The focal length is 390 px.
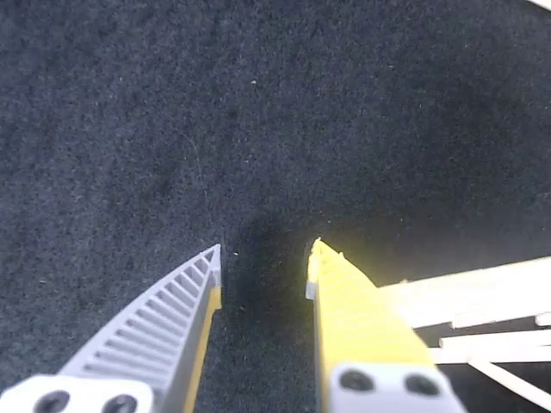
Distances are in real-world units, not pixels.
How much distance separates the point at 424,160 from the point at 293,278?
0.07m

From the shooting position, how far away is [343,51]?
14.3 cm

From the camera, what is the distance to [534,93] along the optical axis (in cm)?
14.9

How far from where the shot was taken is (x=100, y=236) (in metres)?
0.14

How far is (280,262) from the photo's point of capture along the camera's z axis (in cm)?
14.4

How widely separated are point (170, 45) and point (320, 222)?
0.08 metres

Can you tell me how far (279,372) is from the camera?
145 millimetres

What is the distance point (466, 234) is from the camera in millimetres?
148

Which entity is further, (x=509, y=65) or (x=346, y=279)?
(x=509, y=65)

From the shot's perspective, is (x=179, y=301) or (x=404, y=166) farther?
(x=404, y=166)

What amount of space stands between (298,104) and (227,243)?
2.22 inches

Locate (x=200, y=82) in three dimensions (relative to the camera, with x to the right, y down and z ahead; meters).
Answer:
(-0.023, -0.042, 0.139)

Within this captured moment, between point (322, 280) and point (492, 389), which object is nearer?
point (322, 280)

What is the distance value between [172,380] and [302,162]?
0.09m

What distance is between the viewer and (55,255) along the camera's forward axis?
0.14 meters

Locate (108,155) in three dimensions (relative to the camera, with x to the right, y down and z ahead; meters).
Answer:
(-0.055, -0.016, 0.138)

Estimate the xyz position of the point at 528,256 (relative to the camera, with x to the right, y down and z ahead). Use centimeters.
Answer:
(10.0, 2.1, 14.9)

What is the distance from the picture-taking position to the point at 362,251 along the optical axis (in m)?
0.15

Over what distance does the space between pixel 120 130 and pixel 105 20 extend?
0.04 m

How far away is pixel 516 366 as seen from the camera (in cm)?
15.0

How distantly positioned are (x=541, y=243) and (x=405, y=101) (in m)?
0.07
